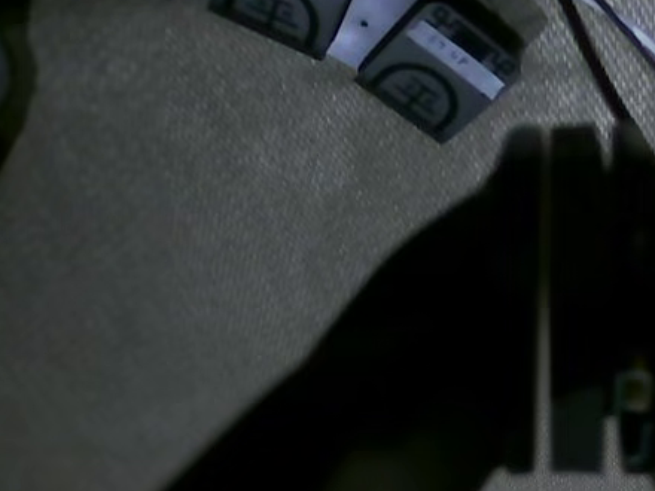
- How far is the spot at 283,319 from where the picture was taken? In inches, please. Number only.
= 34.9
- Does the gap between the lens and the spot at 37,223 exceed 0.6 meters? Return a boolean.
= true
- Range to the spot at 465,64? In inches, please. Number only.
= 24.1
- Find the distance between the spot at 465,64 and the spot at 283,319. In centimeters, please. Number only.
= 37.5
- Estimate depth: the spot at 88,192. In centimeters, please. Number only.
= 85.1
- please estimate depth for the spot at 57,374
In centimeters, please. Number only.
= 103.8
